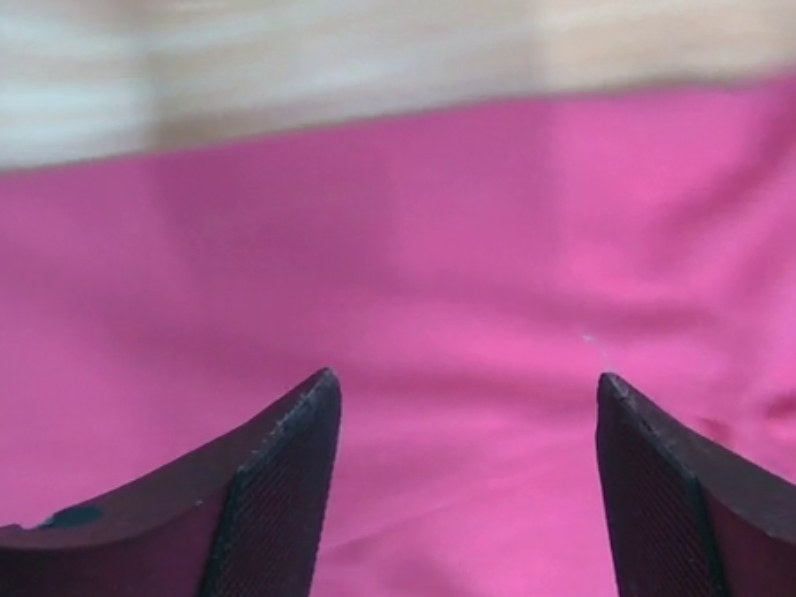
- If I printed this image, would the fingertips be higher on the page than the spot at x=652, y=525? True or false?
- True.
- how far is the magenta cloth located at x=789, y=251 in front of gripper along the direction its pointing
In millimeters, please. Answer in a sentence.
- To be level with the magenta cloth located at x=789, y=251, the gripper must still advance 107 mm.
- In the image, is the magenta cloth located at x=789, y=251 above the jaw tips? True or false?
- True.
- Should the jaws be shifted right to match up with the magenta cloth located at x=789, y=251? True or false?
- True.
